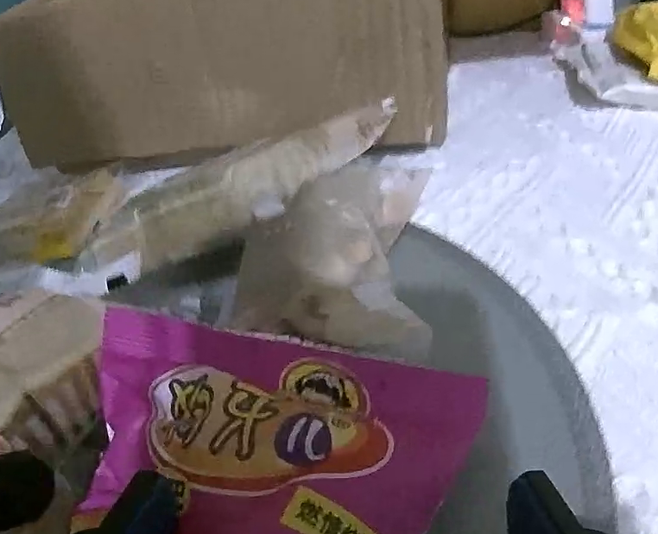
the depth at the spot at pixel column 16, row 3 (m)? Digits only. 0.466
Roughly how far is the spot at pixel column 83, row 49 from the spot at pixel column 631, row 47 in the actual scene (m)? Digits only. 0.328
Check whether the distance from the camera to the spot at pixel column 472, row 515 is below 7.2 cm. No
